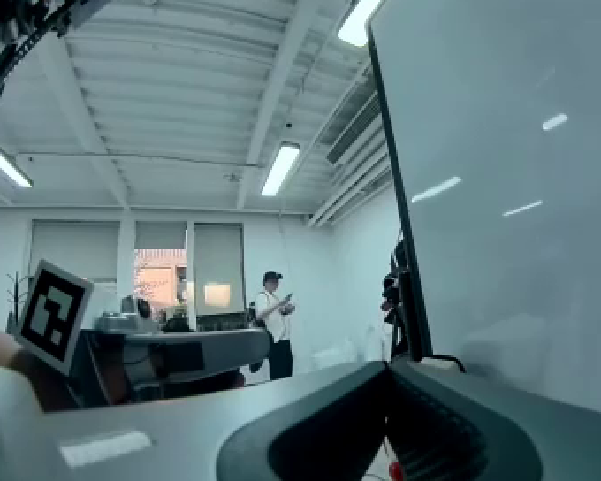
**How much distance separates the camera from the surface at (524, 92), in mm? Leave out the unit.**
188

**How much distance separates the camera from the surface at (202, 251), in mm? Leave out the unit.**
4217

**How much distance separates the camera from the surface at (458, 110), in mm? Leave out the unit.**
278

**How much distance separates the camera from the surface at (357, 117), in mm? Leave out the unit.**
2419

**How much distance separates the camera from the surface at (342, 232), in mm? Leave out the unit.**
4105

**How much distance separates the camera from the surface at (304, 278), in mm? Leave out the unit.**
4122

